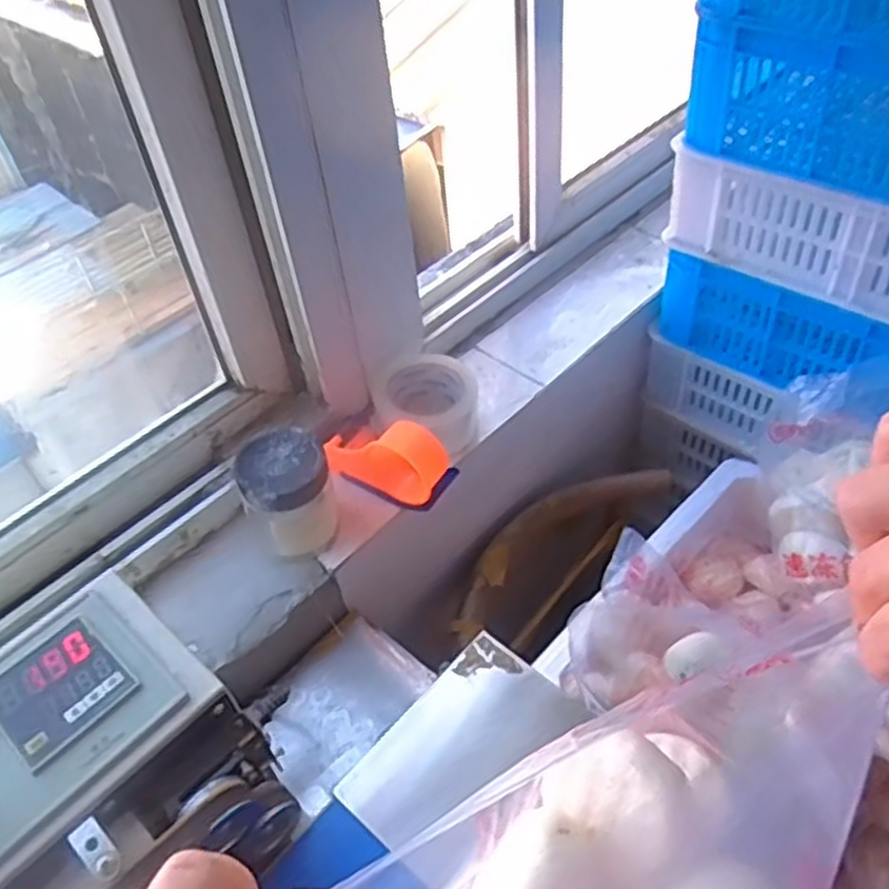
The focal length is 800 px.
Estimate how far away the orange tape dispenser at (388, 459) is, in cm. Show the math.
Opposite edges: (328, 441), (439, 496)
True size ≈ 12.5 cm
Size in the image = √((439 − 328)² + (496 − 441)²) = 124 px
Depth = focal length × true size / size in the image = 800 × 12.5 / 124 = 80.6 cm
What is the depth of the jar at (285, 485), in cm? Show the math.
Opposite edges: (286, 427), (286, 557)
True size ≈ 12.4 cm
Size in the image = 557 − 427 = 130 px
Depth = focal length × true size / size in the image = 800 × 12.4 / 130 = 76.3 cm
